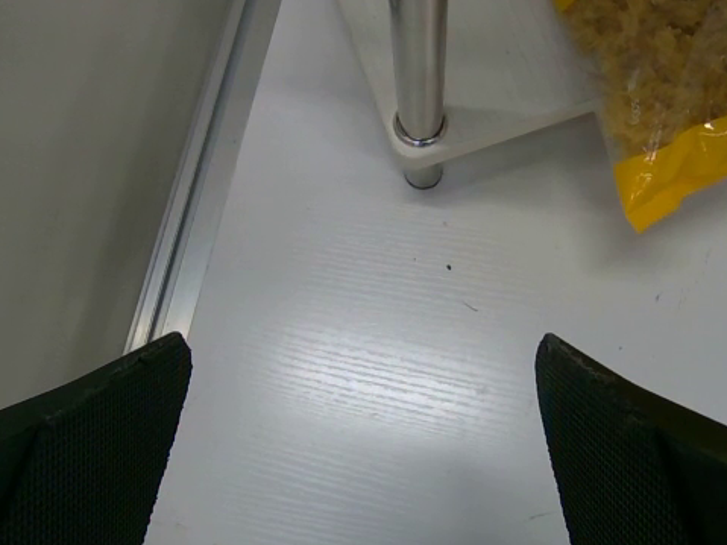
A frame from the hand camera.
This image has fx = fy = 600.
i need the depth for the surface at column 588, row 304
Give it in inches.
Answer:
~14.3 in
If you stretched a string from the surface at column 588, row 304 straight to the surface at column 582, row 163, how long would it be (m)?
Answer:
~0.095 m
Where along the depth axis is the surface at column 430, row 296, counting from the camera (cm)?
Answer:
~37.4 cm
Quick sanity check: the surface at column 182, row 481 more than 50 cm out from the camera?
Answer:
No
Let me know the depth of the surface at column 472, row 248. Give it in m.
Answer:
~0.380 m
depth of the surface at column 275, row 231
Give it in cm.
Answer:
~39.5 cm
